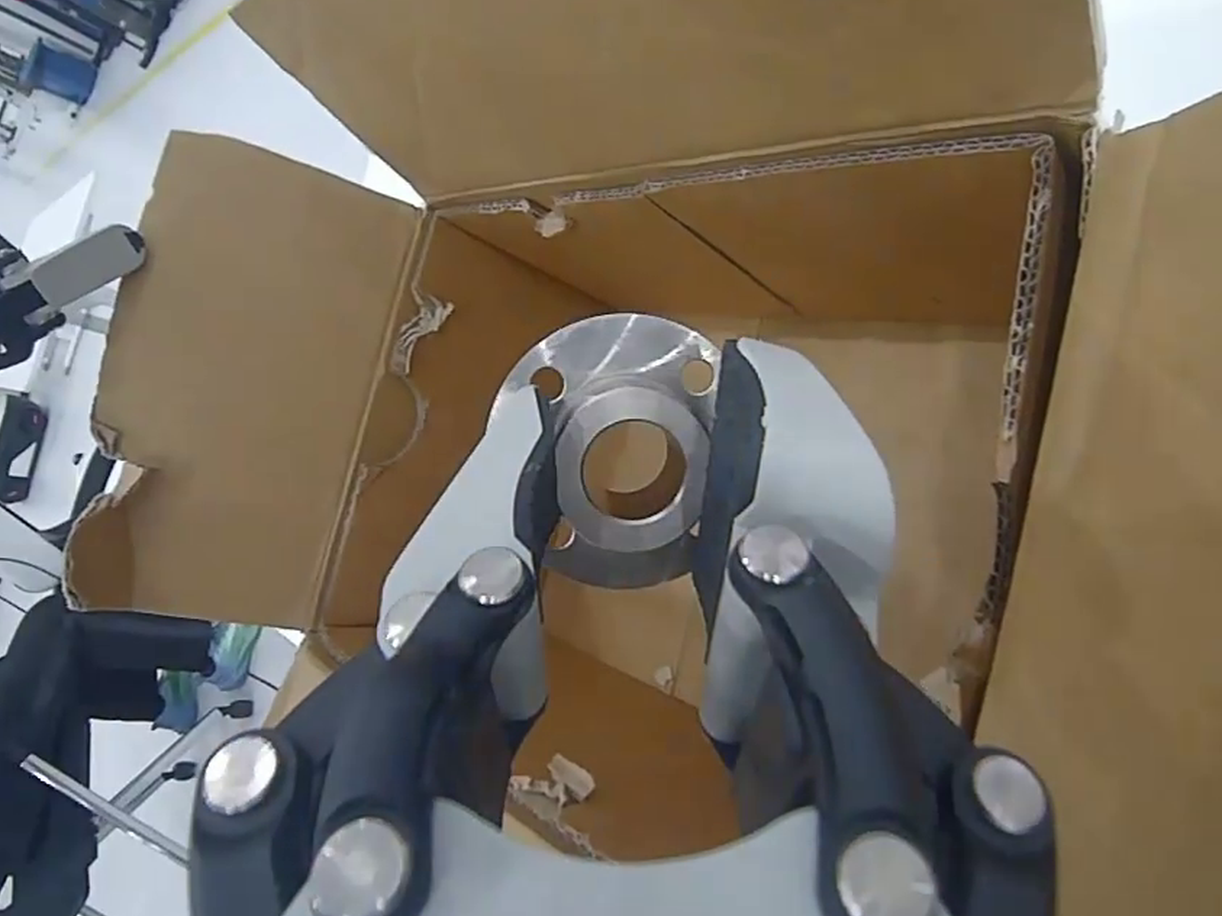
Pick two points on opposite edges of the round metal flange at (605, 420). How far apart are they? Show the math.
Real size ≈ 5.0 cm
Opposite edges: (586, 583), (618, 314)
Apparent size = √((618 − 586)² + (583 − 314)²) = 271 px
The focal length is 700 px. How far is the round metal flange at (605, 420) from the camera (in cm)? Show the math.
Distance = focal length × real size ÷ apparent size = 700 × 5.0 ÷ 271 = 12.9 cm
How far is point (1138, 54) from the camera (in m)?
0.302
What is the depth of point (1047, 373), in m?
0.167
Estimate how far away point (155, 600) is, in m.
0.309
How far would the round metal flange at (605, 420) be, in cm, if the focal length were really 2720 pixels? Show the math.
Distance = focal length × real size ÷ apparent size = 2720 × 5.0 ÷ 271 = 50.2 cm
